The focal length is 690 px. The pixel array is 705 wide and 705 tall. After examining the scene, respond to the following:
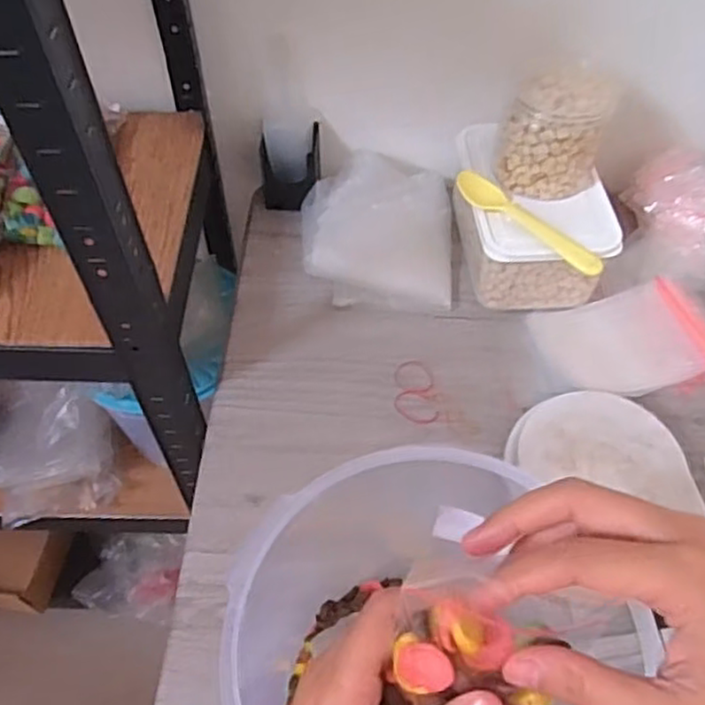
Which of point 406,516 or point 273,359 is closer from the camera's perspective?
point 406,516

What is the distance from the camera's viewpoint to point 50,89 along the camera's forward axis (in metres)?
0.359

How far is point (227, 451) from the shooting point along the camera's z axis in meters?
0.603

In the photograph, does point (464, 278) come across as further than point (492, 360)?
Yes

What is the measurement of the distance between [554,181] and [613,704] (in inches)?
20.43

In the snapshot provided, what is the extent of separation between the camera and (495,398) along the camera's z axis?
0.636 metres

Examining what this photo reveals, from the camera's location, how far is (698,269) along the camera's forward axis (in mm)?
711

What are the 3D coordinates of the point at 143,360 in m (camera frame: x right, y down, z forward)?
(-0.171, 0.006, 0.568)

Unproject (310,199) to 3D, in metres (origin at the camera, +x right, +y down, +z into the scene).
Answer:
(-0.047, -0.170, 0.767)

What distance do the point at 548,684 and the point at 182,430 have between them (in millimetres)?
518

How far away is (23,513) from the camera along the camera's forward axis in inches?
33.18

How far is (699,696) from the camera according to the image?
208 mm

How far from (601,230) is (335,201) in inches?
10.73

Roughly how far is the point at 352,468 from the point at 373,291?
12.59 inches

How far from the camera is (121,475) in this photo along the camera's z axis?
88.0 centimetres

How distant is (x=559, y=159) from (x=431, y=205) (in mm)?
177

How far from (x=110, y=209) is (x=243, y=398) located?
23.9cm

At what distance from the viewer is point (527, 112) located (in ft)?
2.022

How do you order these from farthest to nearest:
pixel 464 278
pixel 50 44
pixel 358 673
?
pixel 464 278 > pixel 50 44 > pixel 358 673

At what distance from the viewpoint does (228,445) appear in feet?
1.986

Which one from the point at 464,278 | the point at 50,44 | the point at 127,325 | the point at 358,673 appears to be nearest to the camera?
the point at 358,673

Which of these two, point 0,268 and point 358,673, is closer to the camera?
point 358,673

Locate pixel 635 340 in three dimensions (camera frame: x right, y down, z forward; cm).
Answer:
(26.7, -1.1, 65.2)
